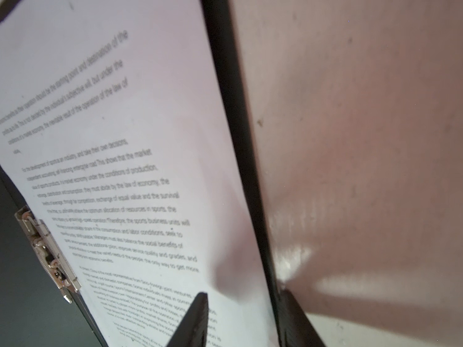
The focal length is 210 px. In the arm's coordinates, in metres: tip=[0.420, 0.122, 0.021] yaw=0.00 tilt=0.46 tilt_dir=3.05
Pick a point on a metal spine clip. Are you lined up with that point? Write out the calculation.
Metal spine clip: pixel (46, 250)
Spot straight below the gripper: (248, 286)
Gap right in the picture ≈ -0.206 m
Gap up in the picture ≈ -0.051 m (measured in the arm's xy plane; from this camera angle, the point appears above the landing spot)
Picture right, in the arm's axes = (cos(yaw), sin(yaw)) = (cos(0.00), sin(0.00)) = (1.000, 0.000)
Picture up, in the arm's axes = (-sin(yaw), cos(yaw)) = (0.000, 1.000)
Move = gap right × picture right + gap up × picture up = -0.206 × (1.000, 0.000) + (-0.051) × (0.000, 1.000) = (-0.206, -0.051) m
Target = tip + move = (0.420, 0.122) + (-0.206, -0.051) = (0.214, 0.071) m
Distance to move = √((-0.206)² + (-0.051)²) = 0.212 m
Lined up (within 0.02 m)? 0.212 ≥ 0.02, so no
